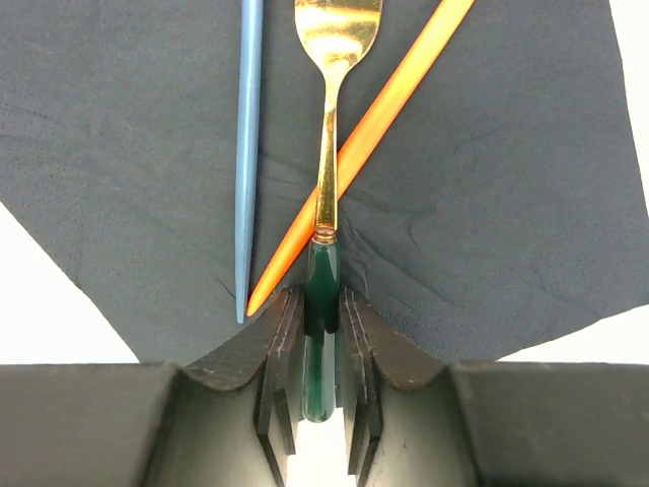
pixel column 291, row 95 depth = 13 centimeters
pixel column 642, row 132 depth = 13 centimeters
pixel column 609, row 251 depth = 14 centimeters
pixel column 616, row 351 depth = 16 centimeters
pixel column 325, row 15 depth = 11 centimeters
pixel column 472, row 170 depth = 13 centimeters
